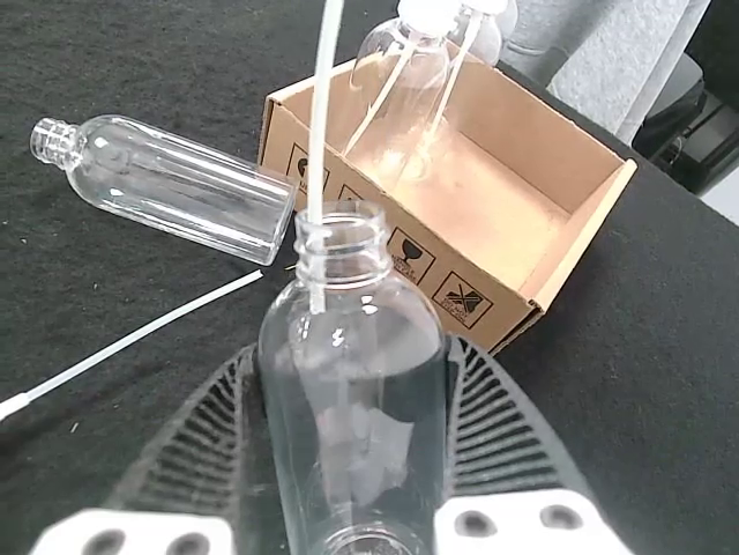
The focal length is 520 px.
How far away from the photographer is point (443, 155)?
0.331 m

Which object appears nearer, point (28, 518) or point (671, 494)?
point (28, 518)

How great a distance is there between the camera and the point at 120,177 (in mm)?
213

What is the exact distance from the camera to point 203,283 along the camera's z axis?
0.743 ft

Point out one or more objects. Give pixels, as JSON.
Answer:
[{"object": "dip tube", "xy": [322, 138]}, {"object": "open bottle", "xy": [352, 380]}]

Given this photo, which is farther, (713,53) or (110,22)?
(713,53)

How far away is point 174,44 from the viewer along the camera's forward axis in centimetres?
30.8

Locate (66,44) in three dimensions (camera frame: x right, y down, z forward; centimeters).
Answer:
(-15.8, -12.1, 28.0)

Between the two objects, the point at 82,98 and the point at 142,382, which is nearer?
the point at 142,382

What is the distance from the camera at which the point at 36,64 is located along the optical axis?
0.873 ft

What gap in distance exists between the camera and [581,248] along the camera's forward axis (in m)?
0.250

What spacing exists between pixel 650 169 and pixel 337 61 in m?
0.253

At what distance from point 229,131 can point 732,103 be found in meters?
1.737

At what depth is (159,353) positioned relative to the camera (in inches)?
8.05

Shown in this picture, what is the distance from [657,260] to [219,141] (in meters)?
0.281

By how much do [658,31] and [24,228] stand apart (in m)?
0.610

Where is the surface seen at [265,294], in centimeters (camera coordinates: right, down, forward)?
(-4.4, 1.0, 23.3)

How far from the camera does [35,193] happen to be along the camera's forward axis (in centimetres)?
22.6
